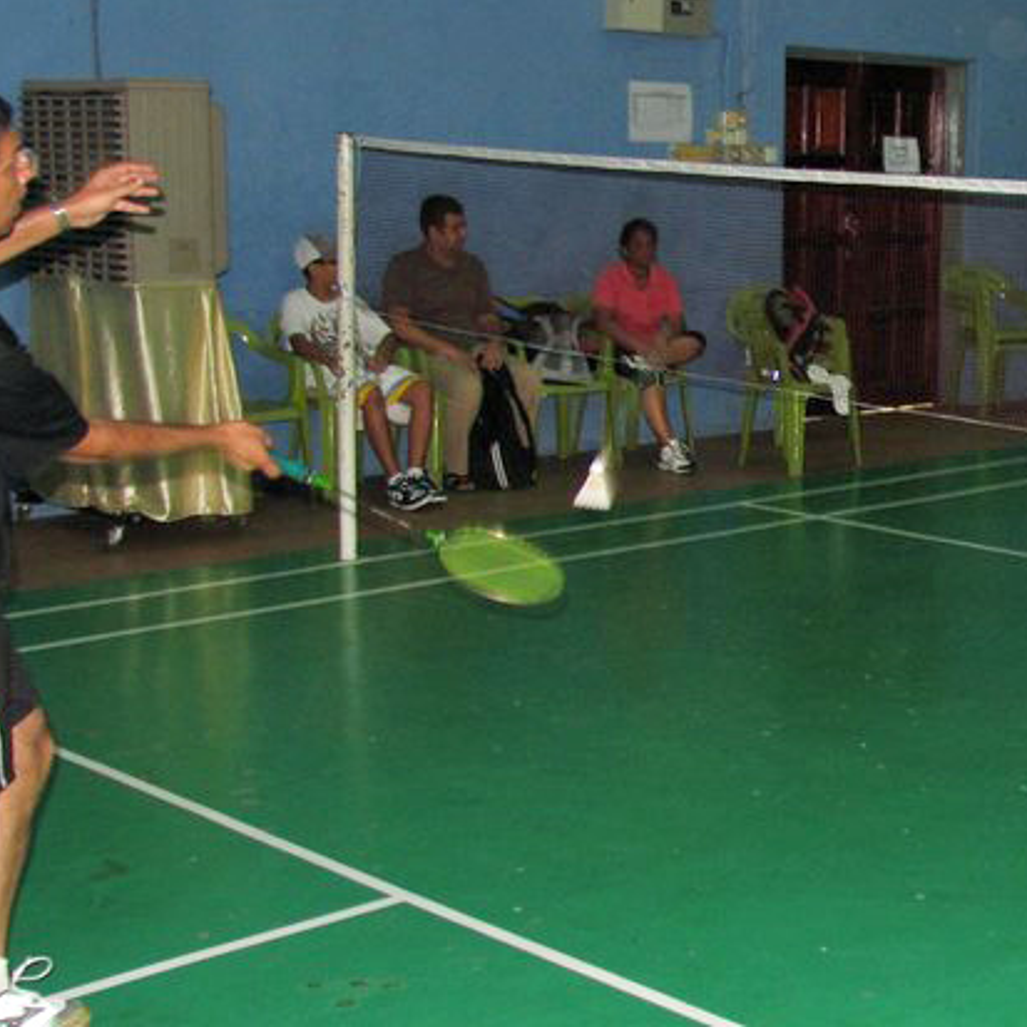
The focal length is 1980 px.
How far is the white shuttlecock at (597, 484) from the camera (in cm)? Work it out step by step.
Edges: (608, 450), (581, 510)
Actual size ≈ 30.6 cm
Size in the image = √((608 − 581)² + (510 − 450)²) = 66 px
Distance from the camera = focal length × actual size ÷ size in the image = 1980 × 30.6 ÷ 66 = 918.0 cm
